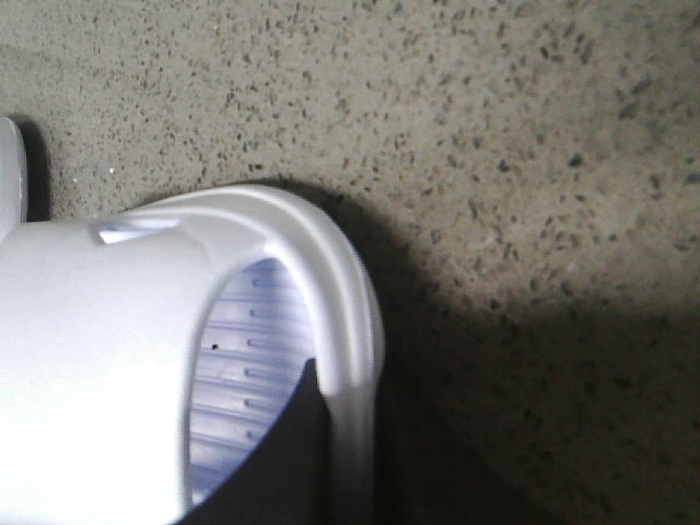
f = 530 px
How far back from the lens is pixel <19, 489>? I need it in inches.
I'd estimate 5.6 inches.
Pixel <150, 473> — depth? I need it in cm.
Somewhere near 12.2 centimetres.
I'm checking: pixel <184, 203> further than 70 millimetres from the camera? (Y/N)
Y.
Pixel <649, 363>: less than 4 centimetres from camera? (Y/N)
N.
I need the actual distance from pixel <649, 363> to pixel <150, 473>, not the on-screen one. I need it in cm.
Just about 10.6 centimetres.
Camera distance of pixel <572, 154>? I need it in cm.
That's 10.1 centimetres.
